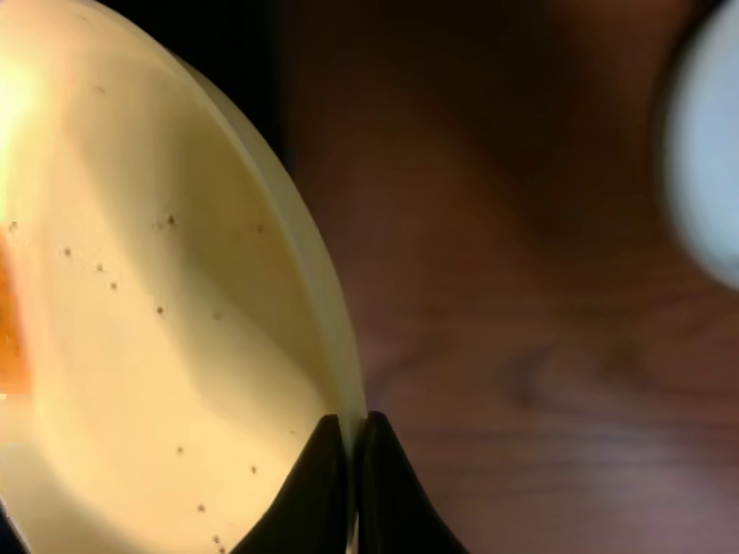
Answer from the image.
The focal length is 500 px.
- estimated 3D distance, pixel (687, 217) to pixel (430, 305) (mm): 167
- distance from camera to pixel (687, 217) (mm): 298
- nearest to cam (pixel (430, 305)|pixel (693, 320)): pixel (430, 305)
- distance from camera to pixel (611, 416) (mm): 316
